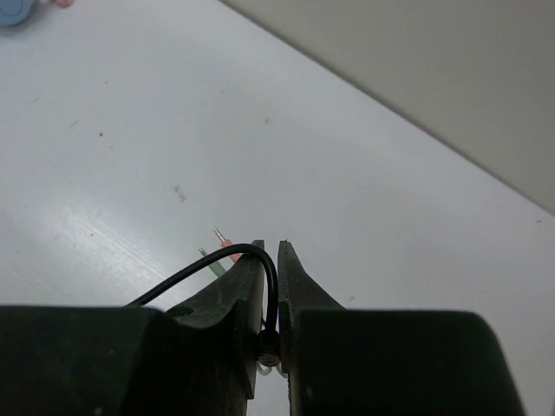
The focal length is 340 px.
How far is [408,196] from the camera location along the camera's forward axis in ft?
1.641

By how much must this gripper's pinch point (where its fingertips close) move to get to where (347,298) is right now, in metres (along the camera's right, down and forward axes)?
(0.085, 0.100, 0.286)

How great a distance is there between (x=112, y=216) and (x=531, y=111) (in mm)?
539

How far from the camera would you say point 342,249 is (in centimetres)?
45.7

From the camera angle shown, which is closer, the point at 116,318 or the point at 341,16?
the point at 116,318

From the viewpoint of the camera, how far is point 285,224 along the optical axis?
45.6cm

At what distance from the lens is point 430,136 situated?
544 millimetres

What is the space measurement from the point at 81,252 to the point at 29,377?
0.435m

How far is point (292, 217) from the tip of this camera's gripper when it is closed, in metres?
0.312

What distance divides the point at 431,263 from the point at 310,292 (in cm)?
43.3

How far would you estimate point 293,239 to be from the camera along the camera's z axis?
0.450m

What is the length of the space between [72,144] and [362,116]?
0.418m

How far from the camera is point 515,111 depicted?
43.0 centimetres

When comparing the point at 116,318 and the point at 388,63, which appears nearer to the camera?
the point at 116,318

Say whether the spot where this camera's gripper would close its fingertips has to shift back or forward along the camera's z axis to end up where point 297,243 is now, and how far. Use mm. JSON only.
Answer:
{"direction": "forward", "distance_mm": 300}

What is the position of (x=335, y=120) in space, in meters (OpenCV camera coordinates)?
(0.077, -0.131, 0.525)

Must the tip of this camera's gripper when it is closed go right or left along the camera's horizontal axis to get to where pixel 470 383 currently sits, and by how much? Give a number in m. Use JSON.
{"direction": "right", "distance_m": 0.022}

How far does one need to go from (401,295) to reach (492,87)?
0.288m

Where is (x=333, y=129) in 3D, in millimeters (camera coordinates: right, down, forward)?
(73, -116, 519)

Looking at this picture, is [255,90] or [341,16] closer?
[341,16]

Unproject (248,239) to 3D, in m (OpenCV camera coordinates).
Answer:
(-0.047, 0.044, 0.441)

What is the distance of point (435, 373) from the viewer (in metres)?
0.030

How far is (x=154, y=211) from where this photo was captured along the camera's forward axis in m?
0.434

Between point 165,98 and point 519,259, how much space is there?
1.864 ft

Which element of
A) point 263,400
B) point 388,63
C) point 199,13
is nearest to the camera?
point 263,400

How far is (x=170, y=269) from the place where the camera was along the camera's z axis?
413 millimetres

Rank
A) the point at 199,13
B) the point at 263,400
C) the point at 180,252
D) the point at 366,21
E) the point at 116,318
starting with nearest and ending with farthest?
the point at 116,318 < the point at 263,400 < the point at 180,252 < the point at 366,21 < the point at 199,13
